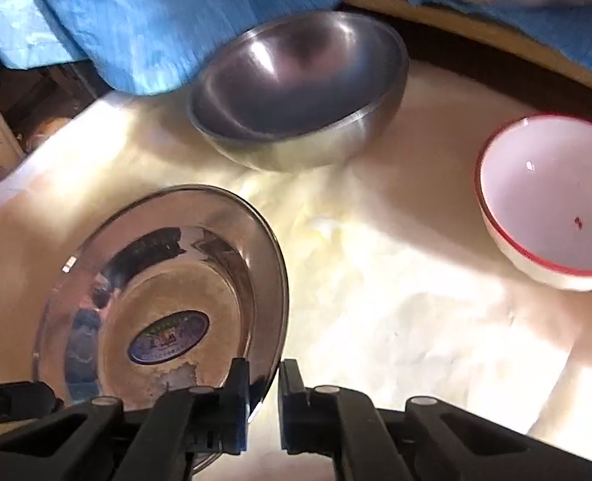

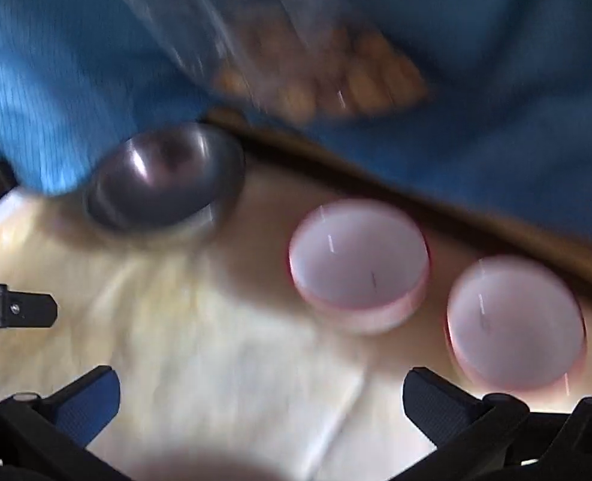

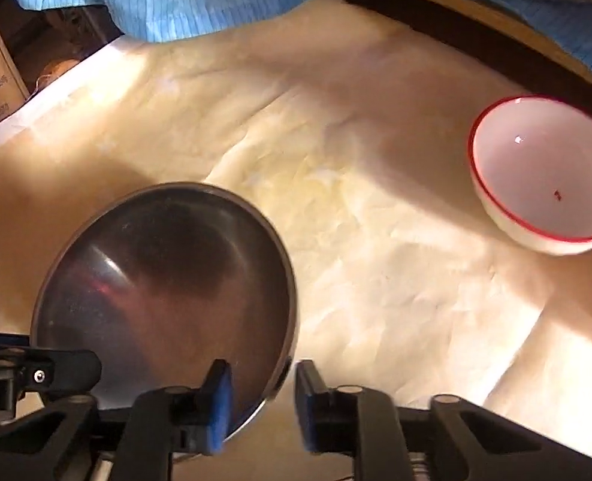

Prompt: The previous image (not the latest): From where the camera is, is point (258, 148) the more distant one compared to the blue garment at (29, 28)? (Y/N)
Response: Y

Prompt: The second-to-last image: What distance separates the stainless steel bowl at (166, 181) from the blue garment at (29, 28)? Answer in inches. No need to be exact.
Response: 7

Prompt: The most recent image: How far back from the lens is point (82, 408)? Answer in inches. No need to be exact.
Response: 3

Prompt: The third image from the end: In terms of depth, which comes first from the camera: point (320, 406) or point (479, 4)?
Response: point (320, 406)

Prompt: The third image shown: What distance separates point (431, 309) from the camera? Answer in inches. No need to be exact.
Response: 8

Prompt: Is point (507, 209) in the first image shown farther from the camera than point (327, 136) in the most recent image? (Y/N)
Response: N

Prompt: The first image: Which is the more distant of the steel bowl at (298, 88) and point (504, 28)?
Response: steel bowl at (298, 88)

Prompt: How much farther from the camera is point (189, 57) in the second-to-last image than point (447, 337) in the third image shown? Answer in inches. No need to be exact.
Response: 4

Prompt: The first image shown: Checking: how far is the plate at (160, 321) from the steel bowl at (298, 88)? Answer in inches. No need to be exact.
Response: 6

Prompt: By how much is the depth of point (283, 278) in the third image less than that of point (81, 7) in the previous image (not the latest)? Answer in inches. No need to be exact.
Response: 5

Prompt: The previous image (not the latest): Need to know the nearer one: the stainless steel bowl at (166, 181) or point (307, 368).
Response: point (307, 368)

